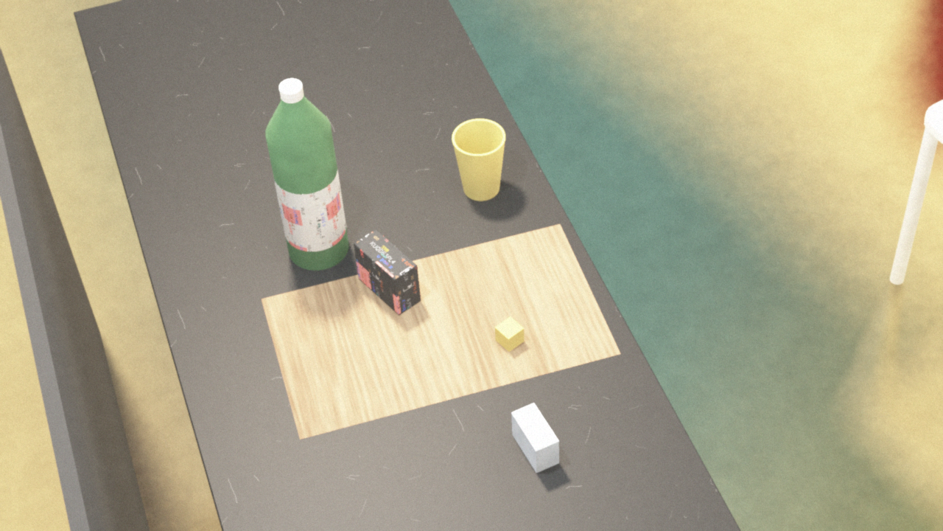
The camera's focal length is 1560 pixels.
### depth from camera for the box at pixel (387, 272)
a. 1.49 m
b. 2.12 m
b

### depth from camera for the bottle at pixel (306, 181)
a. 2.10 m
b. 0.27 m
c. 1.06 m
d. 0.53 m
a

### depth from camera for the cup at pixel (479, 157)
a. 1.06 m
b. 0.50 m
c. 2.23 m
c

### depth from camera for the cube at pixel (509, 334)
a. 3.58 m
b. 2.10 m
b

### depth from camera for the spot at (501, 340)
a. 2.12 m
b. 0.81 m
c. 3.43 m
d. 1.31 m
a

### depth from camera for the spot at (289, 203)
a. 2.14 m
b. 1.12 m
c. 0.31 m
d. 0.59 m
a

